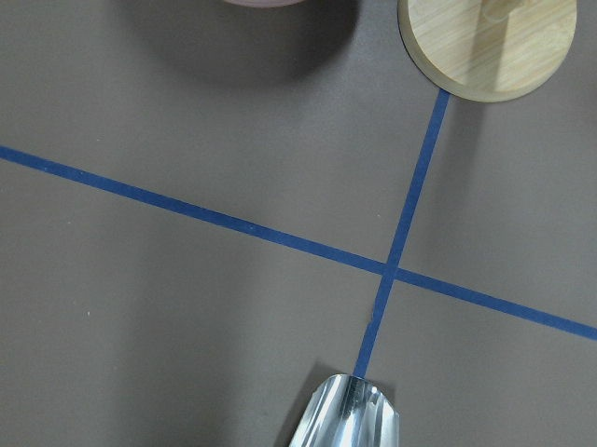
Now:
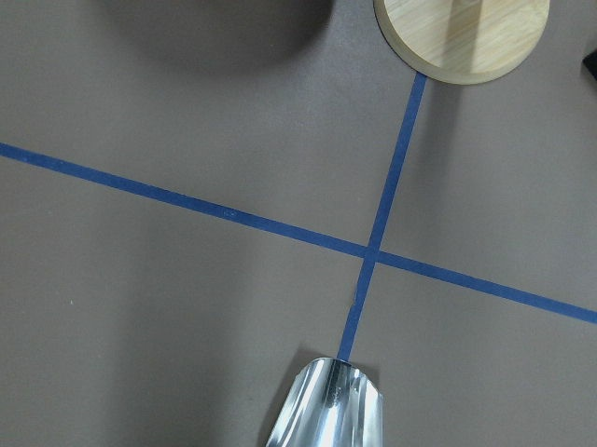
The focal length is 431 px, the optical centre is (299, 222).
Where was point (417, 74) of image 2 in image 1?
[440, 90]
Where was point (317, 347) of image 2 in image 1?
[333, 364]
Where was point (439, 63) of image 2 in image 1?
[463, 81]
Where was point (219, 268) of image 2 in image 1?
[237, 282]
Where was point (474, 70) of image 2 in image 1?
[498, 88]
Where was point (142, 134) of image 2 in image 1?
[162, 145]
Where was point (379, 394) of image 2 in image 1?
[394, 412]
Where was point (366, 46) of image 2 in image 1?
[389, 61]
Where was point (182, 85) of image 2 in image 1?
[204, 96]
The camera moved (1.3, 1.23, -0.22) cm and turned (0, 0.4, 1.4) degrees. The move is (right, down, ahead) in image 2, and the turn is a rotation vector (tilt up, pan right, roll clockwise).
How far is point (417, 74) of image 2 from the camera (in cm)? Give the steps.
In image 1: (440, 90)
Lens distortion: small
With the camera's turn undone = (440, 90) rotated by (0, -0.4, -1.4) degrees = (433, 87)
Disparity in x = 433 - 417 = 16 px
Pixels from centre = 433 - 299 = 134 px
Depth = (focal length * move right - pixels from centre * move ahead) / disparity = (431 * 1.3 - 134 * (-0.22)) / 16 = (560.3 - (-29.48)) / 16 = 589.78 / 16 = 36.9 cm
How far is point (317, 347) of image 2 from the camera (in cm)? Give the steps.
In image 1: (333, 364)
Lens distortion: small
With the camera's turn undone = (333, 364) rotated by (0, -0.4, -1.4) degrees = (333, 363)
Disparity in x = 333 - 317 = 16 px
Pixels from centre = 333 - 299 = 34 px
Depth = (focal length * move right - pixels from centre * move ahead) / disparity = (431 * 1.3 - 34 * (-0.22)) / 16 = (560.3 - (-7.48)) / 16 = 567.78 / 16 = 35.5 cm
